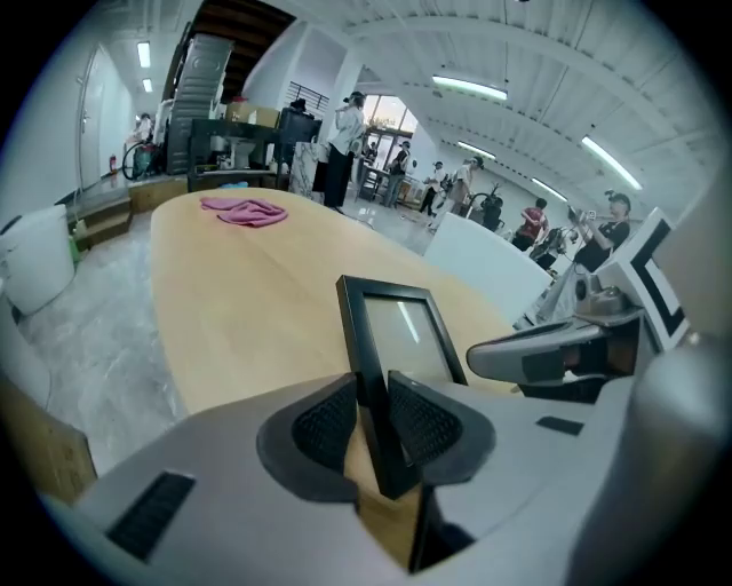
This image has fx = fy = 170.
[request] Where in the image do you see the pink cloth, and how far from the camera (in meters)? Return JSON.
[reply] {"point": [244, 211], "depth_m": 0.31}
[request] Tell me: the surface at (424, 331) or the surface at (288, 153), which is nearer the camera? Return JSON.
[reply] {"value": "surface at (424, 331)"}
